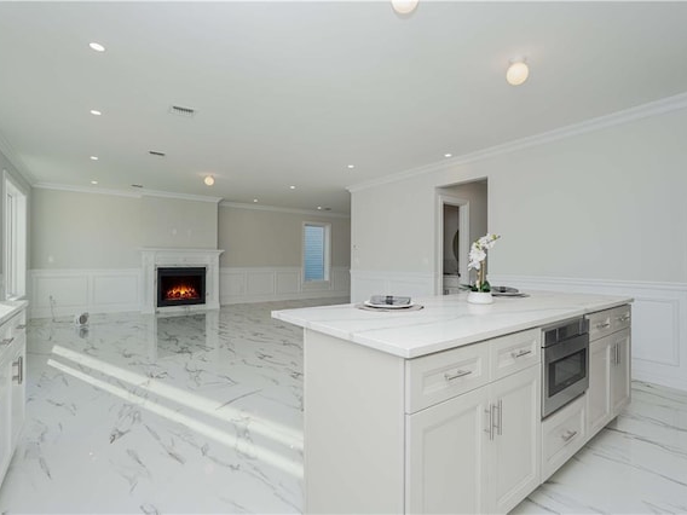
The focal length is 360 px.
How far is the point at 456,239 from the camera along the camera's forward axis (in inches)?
265

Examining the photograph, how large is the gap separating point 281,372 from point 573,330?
2676 millimetres

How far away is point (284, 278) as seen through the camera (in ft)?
32.4

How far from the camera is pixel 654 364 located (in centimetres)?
334

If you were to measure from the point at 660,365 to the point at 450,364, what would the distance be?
336 cm

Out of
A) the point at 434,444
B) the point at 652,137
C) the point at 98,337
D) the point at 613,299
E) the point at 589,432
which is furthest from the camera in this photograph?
the point at 98,337

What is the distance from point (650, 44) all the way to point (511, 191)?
220 centimetres

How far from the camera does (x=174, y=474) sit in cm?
197

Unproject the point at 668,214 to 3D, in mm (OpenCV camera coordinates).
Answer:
(3001, -396, 3253)

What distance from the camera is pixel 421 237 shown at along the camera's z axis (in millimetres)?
5740

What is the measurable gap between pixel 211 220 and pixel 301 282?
3002 mm

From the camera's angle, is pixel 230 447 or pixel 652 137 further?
pixel 652 137

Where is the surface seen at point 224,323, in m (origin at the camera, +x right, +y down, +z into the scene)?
(-2.12, 1.18, 6.45)

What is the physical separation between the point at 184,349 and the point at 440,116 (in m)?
4.08

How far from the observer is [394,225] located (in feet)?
20.4

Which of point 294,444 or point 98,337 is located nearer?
point 294,444

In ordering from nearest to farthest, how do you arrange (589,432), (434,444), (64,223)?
(434,444)
(589,432)
(64,223)

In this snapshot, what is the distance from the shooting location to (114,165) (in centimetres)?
554

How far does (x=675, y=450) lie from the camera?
2.16 metres

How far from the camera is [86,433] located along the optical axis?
2417mm

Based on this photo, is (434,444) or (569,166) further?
(569,166)

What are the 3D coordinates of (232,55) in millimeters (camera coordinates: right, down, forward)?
(-775, -1424, 2543)

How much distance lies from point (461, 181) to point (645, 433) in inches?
142
